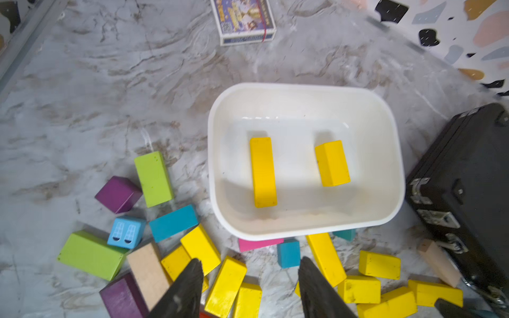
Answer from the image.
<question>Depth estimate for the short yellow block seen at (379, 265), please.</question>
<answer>26.3 cm</answer>
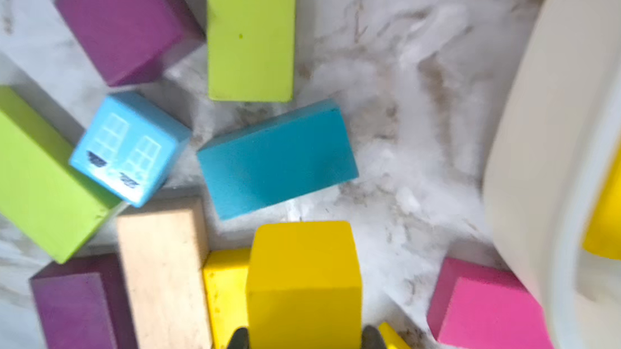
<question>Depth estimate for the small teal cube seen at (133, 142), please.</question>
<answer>12.9 cm</answer>
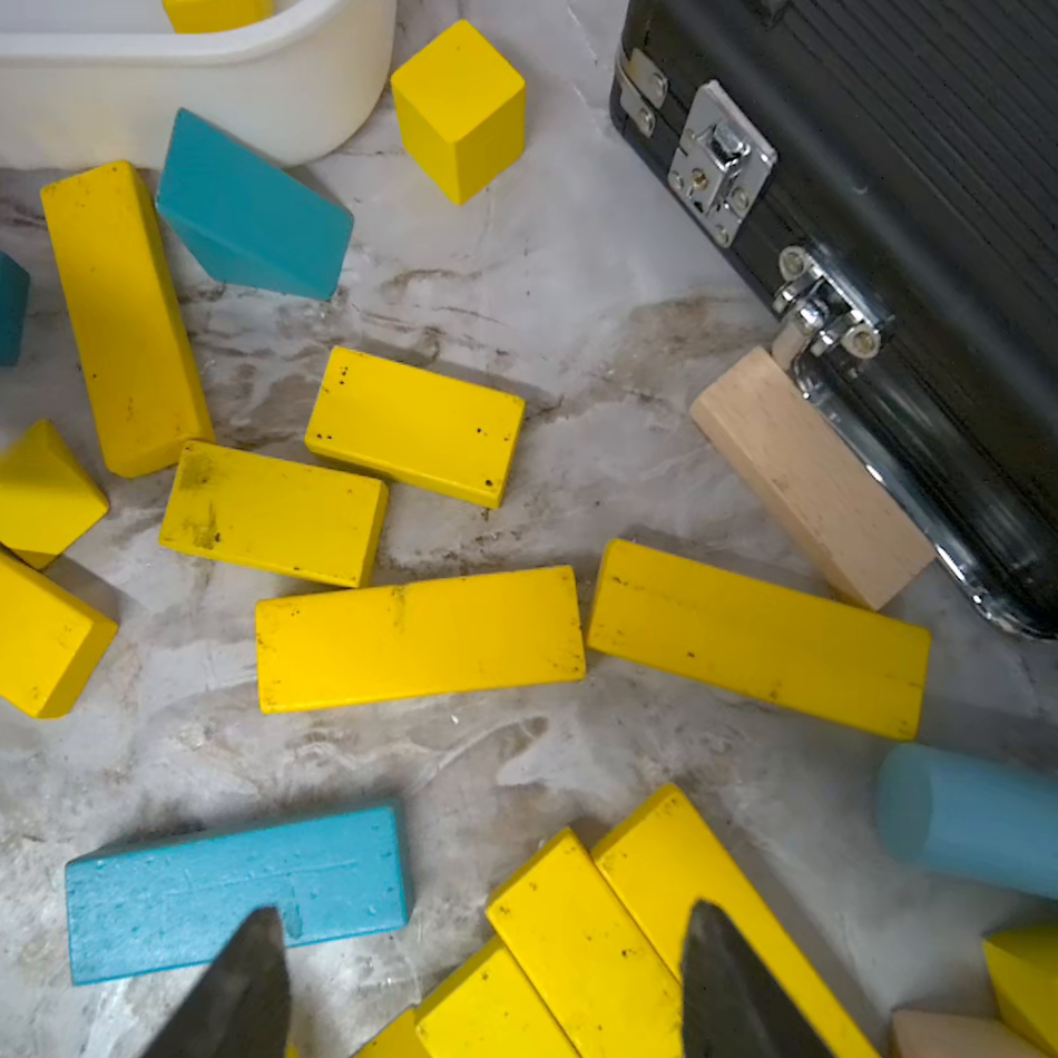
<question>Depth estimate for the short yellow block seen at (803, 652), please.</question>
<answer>20.5 cm</answer>
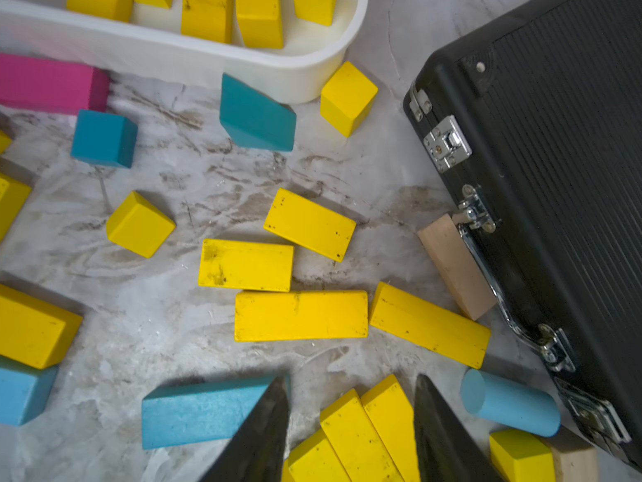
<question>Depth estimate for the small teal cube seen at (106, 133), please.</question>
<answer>18.2 cm</answer>
